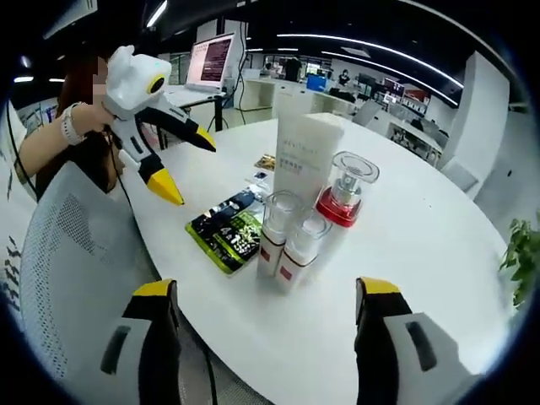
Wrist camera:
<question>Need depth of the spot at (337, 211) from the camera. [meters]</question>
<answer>approx. 0.139 meters</answer>
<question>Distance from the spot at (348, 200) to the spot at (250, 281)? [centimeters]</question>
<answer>approx. 15.7 centimeters</answer>
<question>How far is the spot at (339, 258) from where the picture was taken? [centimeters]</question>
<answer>approx. 25.0 centimeters</answer>
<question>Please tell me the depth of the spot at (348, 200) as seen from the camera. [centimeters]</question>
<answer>approx. 13.5 centimeters</answer>
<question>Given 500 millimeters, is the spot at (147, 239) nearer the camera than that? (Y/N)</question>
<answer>Y</answer>
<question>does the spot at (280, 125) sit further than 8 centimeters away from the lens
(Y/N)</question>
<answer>Y</answer>
